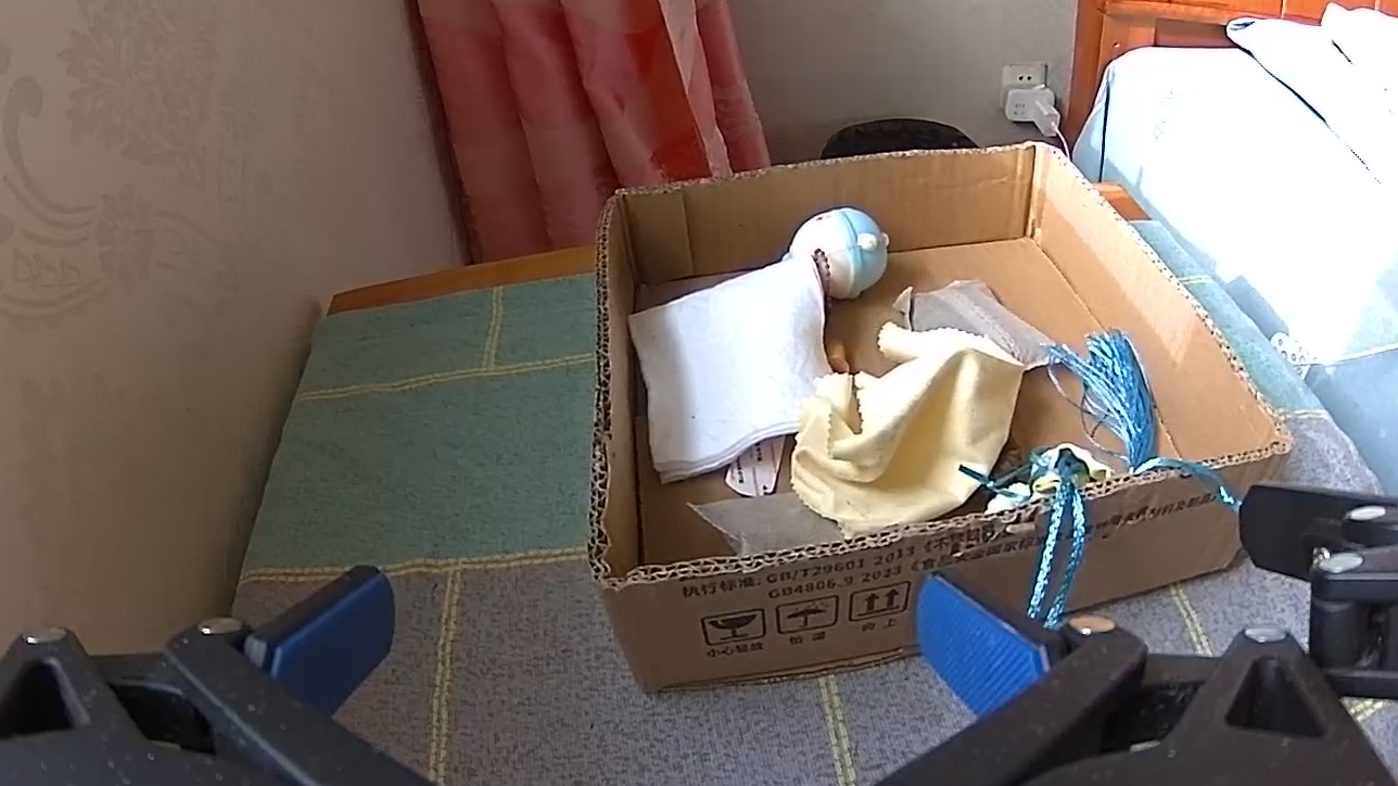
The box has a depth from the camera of 0.436 meters.
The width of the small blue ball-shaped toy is 0.046 meters.
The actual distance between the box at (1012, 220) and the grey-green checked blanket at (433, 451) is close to 0.346 meters.
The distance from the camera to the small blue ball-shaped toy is 0.387 meters.
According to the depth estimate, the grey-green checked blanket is 0.391 meters from the camera.
